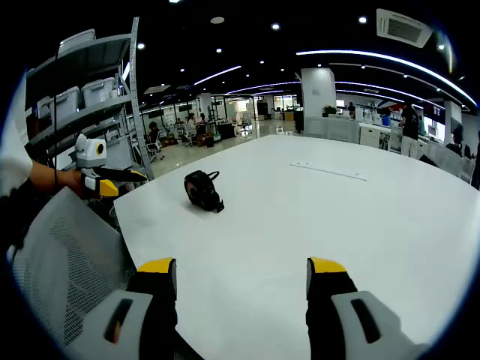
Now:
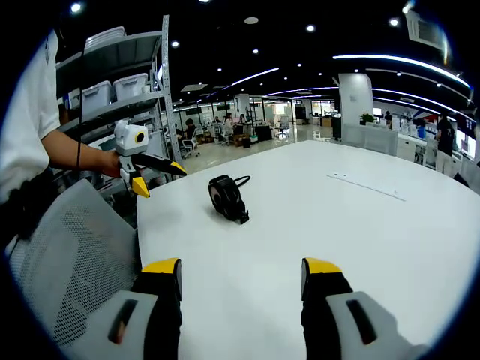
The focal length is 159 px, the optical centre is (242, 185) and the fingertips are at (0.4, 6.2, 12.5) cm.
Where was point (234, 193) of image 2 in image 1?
[209, 185]
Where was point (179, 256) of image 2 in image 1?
[173, 256]
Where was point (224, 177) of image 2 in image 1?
[198, 172]
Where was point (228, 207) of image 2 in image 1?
[204, 198]
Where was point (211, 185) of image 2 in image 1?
[187, 180]
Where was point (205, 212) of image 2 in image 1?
[182, 206]
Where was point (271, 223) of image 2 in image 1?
[244, 209]
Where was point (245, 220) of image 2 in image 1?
[221, 208]
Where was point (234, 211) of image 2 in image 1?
[210, 202]
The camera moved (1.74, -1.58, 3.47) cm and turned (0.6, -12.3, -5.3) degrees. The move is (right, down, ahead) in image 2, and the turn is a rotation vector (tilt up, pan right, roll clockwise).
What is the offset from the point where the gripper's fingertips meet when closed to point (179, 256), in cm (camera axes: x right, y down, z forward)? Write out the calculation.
In image 1: (173, 256)
Lens distortion: too large to triangulate
Depth by eye ≈ 24.6 cm
Right of the camera ≈ -11.2 cm
Down from the camera ≈ 12.7 cm
From the fingertips = (right, down, depth) − fingertips = (-11.2, 12.7, 24.6) − (0.4, 6.2, 12.5) = (-11.6, 6.5, 12.1) cm
Between the fingers? no
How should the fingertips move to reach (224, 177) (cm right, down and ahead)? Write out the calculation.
In image 1: (198, 172)
Lens distortion: too large to triangulate
Depth by eye ≈ 34.4 cm
Right of the camera = (x − centre x) × depth / focal length = (224 − 242) × 34.4 / 159 = -3.9 cm
Down from the camera = (y − centre y) × depth / focal length = (177 − 185) × 34.4 / 159 = -1.7 cm
From the fingertips = (right, down, depth) − fingertips = (-3.9, -1.7, 34.4) − (0.4, 6.2, 12.5) = (-4.3, -7.9, 21.9) cm
Between the fingers? no
